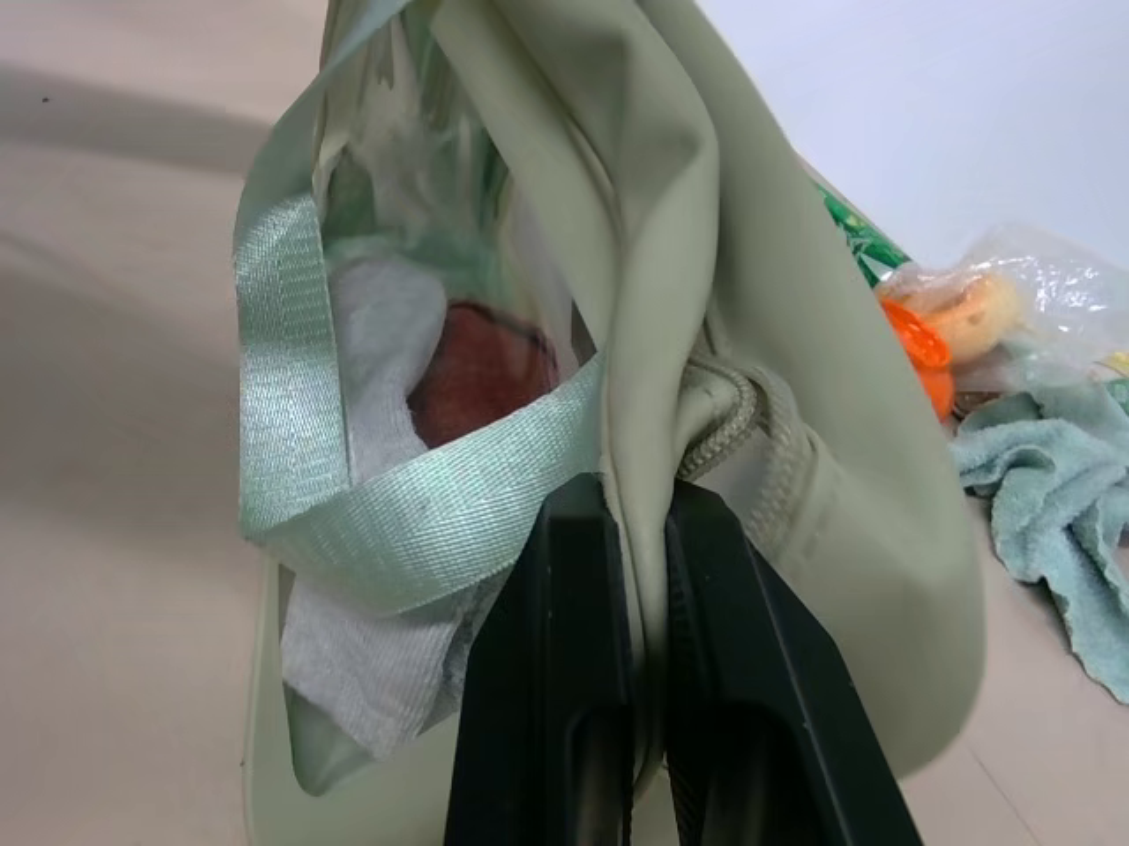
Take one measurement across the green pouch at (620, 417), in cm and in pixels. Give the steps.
Physical size ≈ 12.3 cm
Edges: (242, 425), (930, 411)
Apparent size = √((930 - 242)² + (425 - 411)²) = 688 px
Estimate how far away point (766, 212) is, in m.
0.10
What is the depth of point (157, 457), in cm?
21.0
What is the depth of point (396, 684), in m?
0.12
